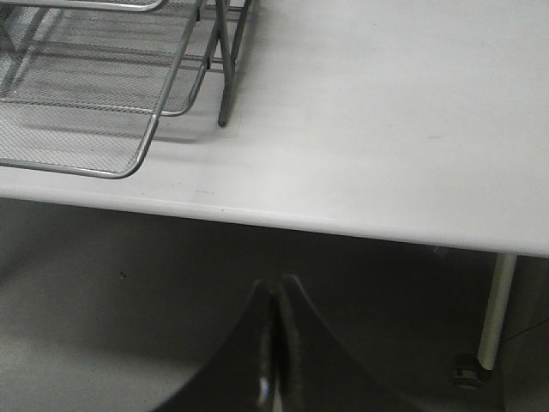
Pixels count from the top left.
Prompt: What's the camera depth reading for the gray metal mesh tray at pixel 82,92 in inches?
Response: 21.0 inches

